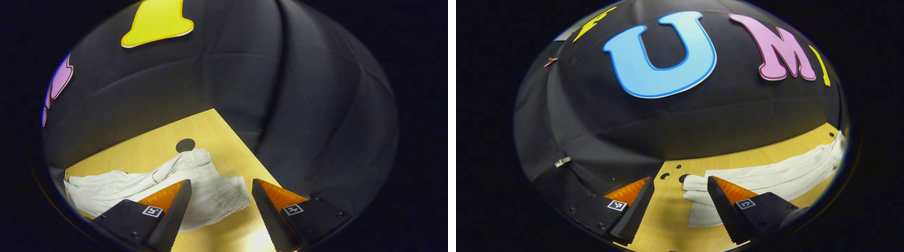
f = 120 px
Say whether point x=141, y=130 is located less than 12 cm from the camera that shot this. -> No
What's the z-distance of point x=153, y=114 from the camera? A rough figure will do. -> Its depth is about 29 cm.
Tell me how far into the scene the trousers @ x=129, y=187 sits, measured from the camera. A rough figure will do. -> 14 cm.
